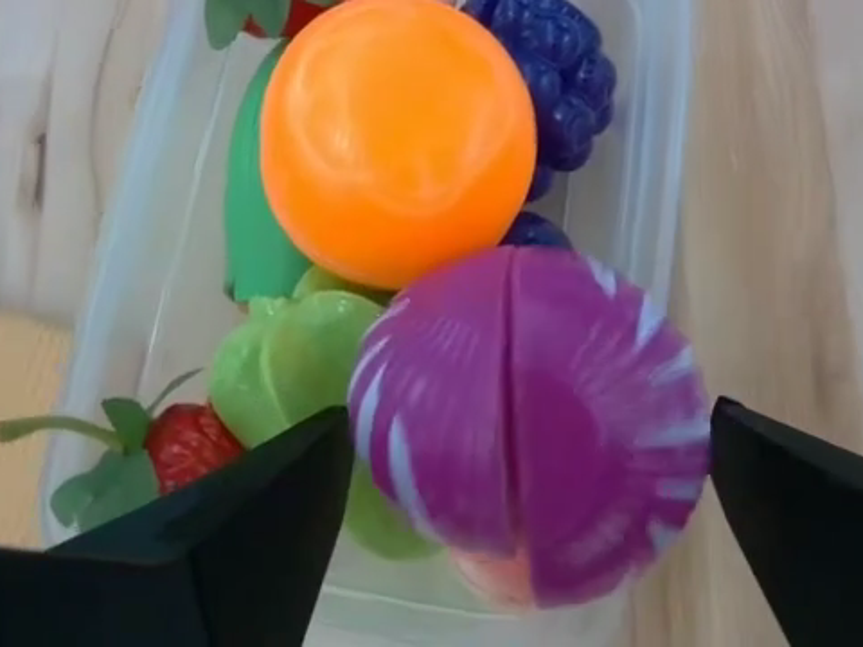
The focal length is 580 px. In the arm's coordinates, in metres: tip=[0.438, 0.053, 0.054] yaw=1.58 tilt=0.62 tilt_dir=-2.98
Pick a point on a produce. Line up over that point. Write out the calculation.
Produce: pixel (396, 137)
Where the gripper would land: (525, 431)
Error right in the image ≈ -0.018 m
Error up in the image ≈ 0.043 m
Image right, in the arm's axes = (cos(yaw), sin(yaw)) = (cos(1.58), sin(1.58)) = (-0.009, 1.000)
Image up, in the arm's axes = (-sin(yaw), cos(yaw)) = (-1.000, -0.009)
Move = error right × image right + error up × image up = -0.018 × (-0.009, 1.000) + 0.043 × (-1.000, -0.009) = (-0.043, -0.018) m
Target = tip + move = (0.438, 0.053) + (-0.043, -0.018) = (0.395, 0.035) m
Distance to move = √((-0.043)² + (-0.018)²) = 0.047 m
Lined up to begin with (within 0.02 m)? 0.047 ≥ 0.02, so no
